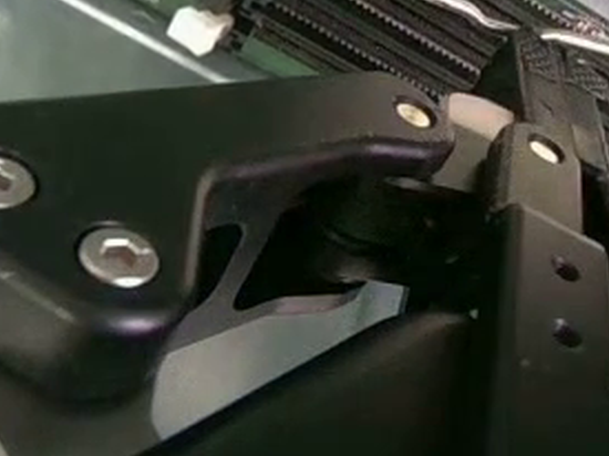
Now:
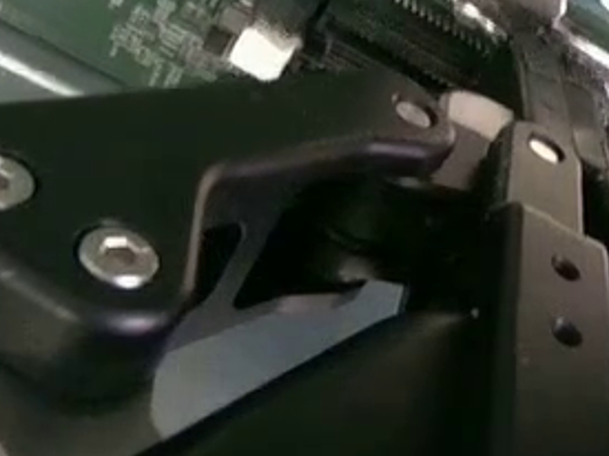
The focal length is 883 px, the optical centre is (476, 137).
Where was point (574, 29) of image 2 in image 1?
out of view
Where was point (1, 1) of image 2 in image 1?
out of view
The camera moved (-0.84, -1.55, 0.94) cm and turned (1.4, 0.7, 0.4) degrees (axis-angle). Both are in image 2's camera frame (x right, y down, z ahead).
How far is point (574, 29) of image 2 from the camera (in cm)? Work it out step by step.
Match in image 1: out of view, so can't triangulate
Depth by eye ≈ 15.1 cm
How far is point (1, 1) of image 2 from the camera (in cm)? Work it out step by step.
Match in image 1: out of view, so can't triangulate
Depth by eye ≈ 16.1 cm
